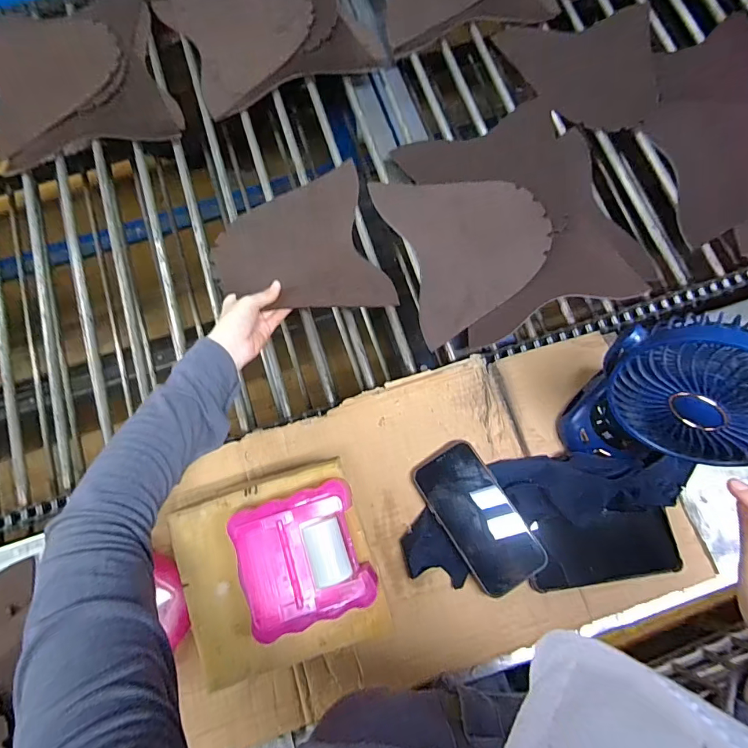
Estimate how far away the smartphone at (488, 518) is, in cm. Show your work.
Opposite edges: (433, 453), (523, 583)
Actual span across the view: about 18.2 cm
Span in pixels = sqrt((523 - 433)^2 + (583 - 453)^2) = 158 px
Focal length: about 420 px
Depth = focal length * actual span / span in pixels = 420 * 18.2 / 158 = 48.4 cm
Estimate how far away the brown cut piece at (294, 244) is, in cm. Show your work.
Opposite edges: (215, 277), (388, 277)
Actual span across the view: about 23.7 cm
Span in pixels = 388 - 215 = 173 px
Depth = focal length * actual span / span in pixels = 420 * 23.7 / 173 = 57.5 cm
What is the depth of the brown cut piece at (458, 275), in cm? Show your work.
Opposite edges: (384, 221), (550, 221)
Actual span across the view: about 23.3 cm
Span in pixels = 550 - 384 = 166 px
Depth = focal length * actual span / span in pixels = 420 * 23.3 / 166 = 59.0 cm
